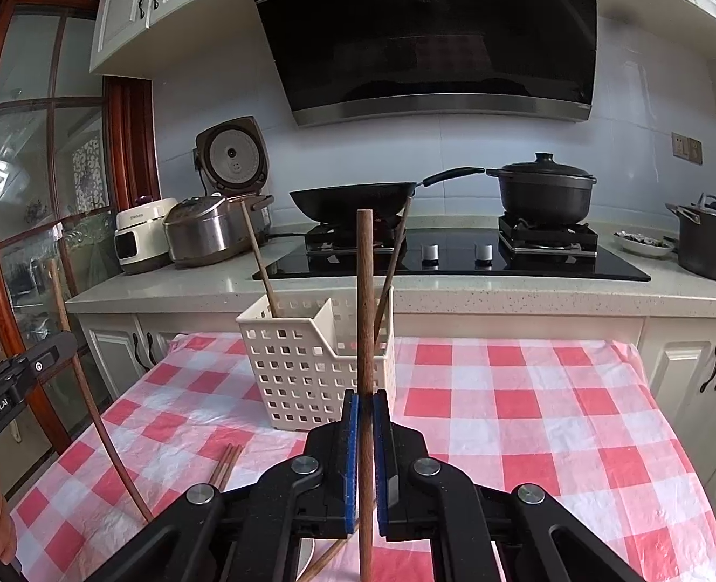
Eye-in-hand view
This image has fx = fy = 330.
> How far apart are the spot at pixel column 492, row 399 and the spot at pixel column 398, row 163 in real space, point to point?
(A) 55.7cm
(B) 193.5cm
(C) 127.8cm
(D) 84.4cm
D
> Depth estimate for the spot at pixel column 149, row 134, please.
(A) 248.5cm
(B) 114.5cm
B
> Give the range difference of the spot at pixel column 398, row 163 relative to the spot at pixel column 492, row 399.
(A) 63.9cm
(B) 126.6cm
A
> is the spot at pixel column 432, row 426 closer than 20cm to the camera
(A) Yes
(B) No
B
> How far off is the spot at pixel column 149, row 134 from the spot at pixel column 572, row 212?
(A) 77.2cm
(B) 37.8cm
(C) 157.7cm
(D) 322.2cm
C
